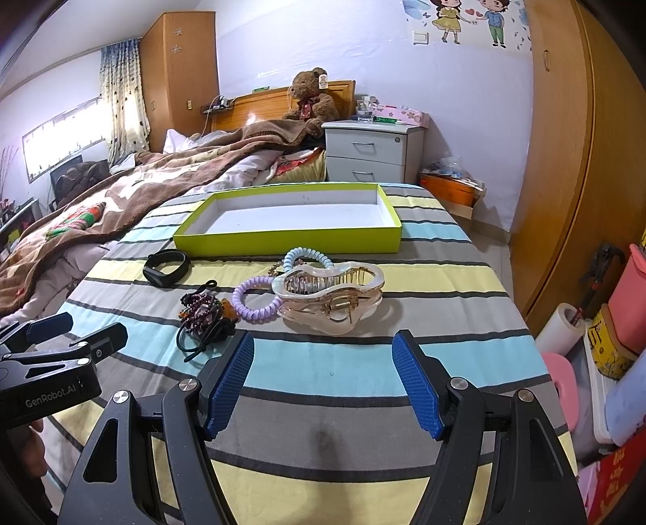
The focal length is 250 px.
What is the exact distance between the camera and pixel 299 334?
0.194 meters

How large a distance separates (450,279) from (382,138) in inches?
35.51

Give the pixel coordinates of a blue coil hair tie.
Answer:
(307,259)

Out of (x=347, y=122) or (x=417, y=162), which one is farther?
(x=417, y=162)

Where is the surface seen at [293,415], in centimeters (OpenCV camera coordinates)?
(-1.8, 9.2, 14.0)

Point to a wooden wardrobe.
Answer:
(565,161)

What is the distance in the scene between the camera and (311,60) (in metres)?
1.263

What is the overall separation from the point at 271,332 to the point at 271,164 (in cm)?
97.5

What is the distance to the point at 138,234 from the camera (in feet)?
1.196

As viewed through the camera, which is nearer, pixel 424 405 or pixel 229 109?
pixel 424 405

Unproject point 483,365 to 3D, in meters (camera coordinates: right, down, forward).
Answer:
(0.127, 0.073, 0.154)

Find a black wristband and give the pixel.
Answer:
[165,267]

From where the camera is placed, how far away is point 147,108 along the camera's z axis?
170.1 cm

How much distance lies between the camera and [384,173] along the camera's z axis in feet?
3.319

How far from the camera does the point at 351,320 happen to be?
191 millimetres

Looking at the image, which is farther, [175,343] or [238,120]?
[238,120]

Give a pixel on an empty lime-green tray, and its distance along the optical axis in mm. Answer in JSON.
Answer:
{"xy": [282, 242], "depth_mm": 270}

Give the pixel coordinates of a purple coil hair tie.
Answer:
[254, 298]

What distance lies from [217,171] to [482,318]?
98.1 cm

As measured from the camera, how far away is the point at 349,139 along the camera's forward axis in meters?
1.002

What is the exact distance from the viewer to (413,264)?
0.852ft

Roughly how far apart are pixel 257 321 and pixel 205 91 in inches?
98.90
